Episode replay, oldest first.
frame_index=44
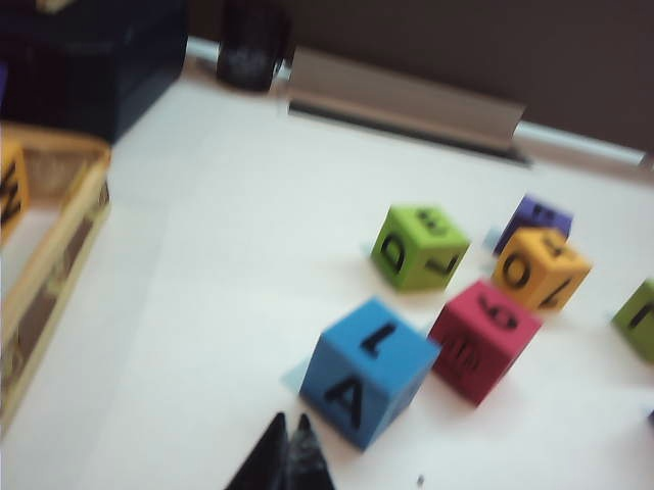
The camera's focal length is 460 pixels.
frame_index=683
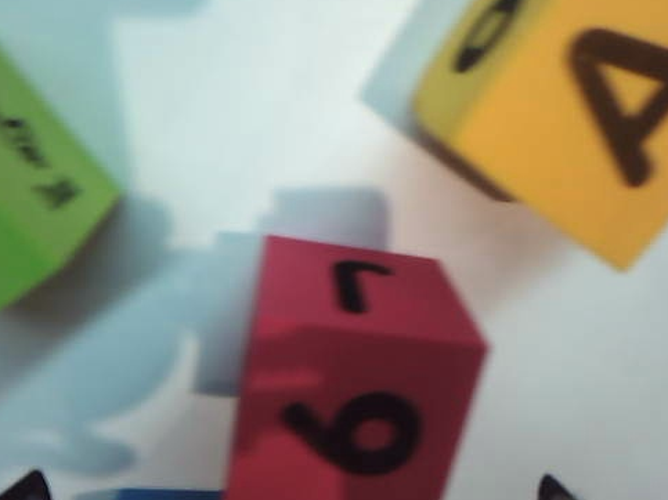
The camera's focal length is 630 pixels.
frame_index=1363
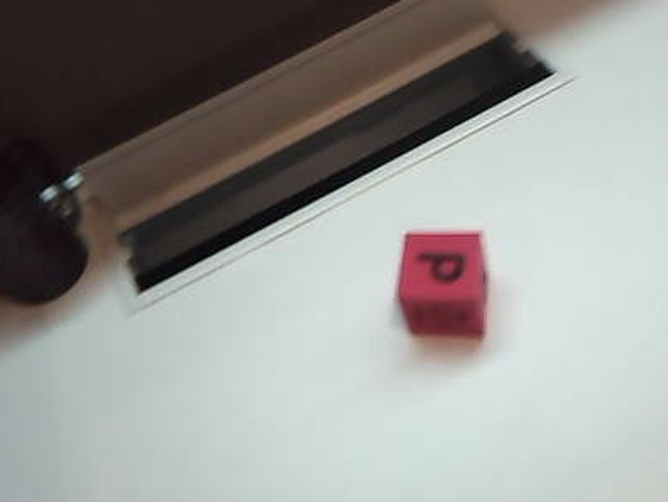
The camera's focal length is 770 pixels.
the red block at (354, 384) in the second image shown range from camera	0.126 meters
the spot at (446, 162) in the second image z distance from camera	0.166 meters
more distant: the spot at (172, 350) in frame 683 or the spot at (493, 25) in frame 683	the spot at (172, 350) in frame 683
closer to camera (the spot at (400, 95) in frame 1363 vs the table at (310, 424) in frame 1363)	the table at (310, 424) in frame 1363
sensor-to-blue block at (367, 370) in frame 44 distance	0.230 meters
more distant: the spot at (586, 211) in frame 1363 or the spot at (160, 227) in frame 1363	the spot at (160, 227) in frame 1363
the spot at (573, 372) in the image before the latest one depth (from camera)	0.196 meters
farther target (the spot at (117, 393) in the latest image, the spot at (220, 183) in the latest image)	the spot at (220, 183) in the latest image
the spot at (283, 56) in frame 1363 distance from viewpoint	0.636 meters
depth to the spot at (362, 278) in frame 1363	0.539 meters
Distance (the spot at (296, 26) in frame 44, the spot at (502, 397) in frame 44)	0.556 meters
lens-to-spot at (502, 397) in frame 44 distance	0.312 meters
